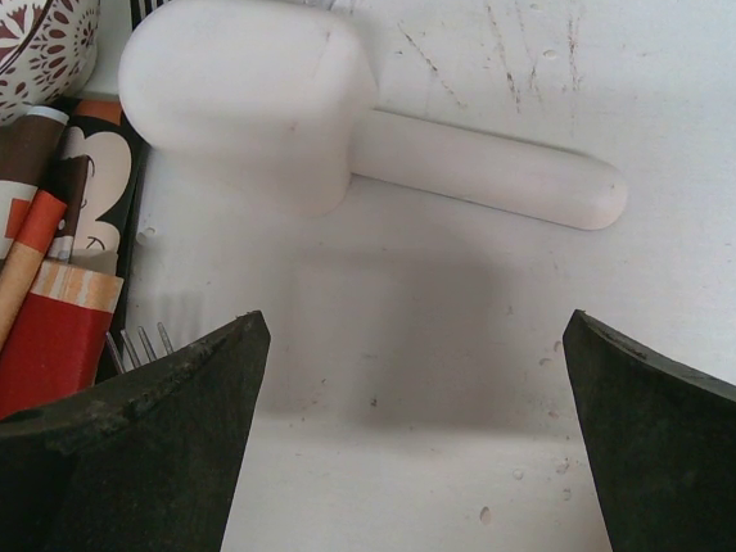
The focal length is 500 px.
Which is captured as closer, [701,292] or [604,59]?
[701,292]

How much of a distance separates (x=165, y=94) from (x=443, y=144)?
0.319ft

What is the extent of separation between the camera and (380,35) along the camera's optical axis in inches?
8.33

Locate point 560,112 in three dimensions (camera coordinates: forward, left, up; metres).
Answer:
(0.191, -0.075, 0.064)

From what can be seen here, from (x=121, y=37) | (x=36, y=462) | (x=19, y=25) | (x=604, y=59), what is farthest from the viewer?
(x=121, y=37)

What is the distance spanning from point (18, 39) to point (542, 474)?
0.721 feet

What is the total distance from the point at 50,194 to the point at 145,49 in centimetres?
6.6

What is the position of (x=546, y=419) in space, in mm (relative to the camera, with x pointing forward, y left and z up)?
(166, -59, -48)

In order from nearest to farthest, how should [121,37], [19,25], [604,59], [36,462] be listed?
[36,462], [19,25], [604,59], [121,37]

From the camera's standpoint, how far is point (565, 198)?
0.172 metres

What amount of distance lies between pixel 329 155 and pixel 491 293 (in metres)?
0.075

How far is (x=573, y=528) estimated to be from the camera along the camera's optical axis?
157 mm

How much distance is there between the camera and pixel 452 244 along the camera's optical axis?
18.5 cm

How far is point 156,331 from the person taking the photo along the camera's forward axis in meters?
0.193

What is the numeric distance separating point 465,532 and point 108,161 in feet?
0.617

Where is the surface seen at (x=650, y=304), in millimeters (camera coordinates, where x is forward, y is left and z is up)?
(169, -97, -10)

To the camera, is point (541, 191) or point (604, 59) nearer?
point (541, 191)

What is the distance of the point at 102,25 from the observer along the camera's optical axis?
0.213 metres

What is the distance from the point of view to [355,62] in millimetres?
171

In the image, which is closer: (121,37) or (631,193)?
(631,193)

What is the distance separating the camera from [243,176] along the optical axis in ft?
0.597

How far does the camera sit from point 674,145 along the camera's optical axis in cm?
18.1

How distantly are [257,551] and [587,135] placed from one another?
0.623ft
